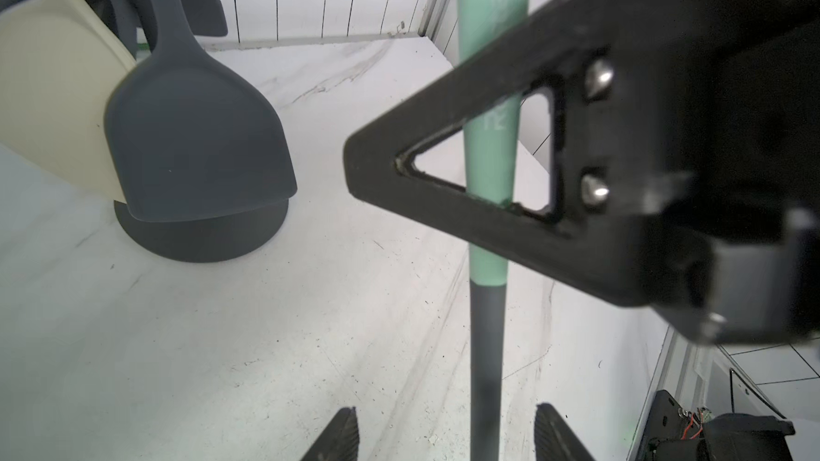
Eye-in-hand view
Q: does the gripper's pointing line pass within 0.009 metres of the grey shaft at pixel [486, 345]
A: No.
Q: Would you say the grey spatula at pixel [198, 130] is left or right of the gripper? Reply in plain English.
A: Horizontally, the grey spatula at pixel [198, 130] is offset from the gripper to the left.
Q: Would a 0.02 metres advance of the TCP along its approach vector fall short of the grey shaft at pixel [486, 345]?
A: No.
Q: If the gripper moves 0.1 metres in the direction it points, is it still short of the grey spatula at pixel [198, 130], or not?
A: Yes.
